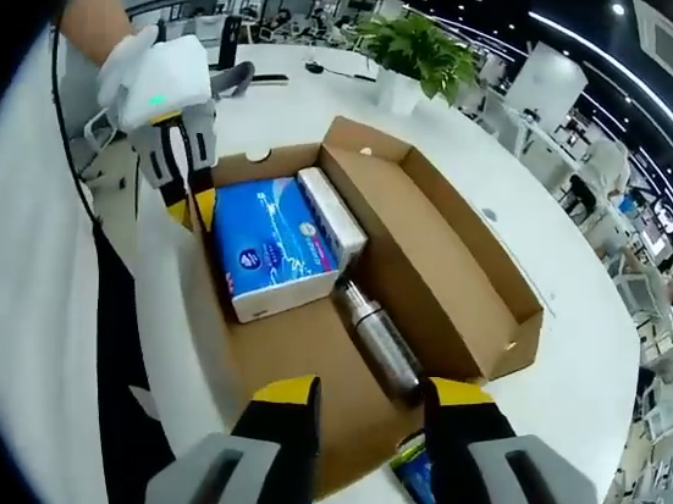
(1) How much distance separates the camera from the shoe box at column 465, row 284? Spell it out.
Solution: Twenty-three centimetres
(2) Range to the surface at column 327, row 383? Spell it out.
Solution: Twenty-one centimetres
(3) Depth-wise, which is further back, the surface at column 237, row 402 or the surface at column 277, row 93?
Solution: The surface at column 277, row 93
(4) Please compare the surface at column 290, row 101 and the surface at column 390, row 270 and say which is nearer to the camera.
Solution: The surface at column 390, row 270
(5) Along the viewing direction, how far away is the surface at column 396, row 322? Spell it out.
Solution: Twenty-three centimetres
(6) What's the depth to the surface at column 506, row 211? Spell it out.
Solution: Fifty centimetres
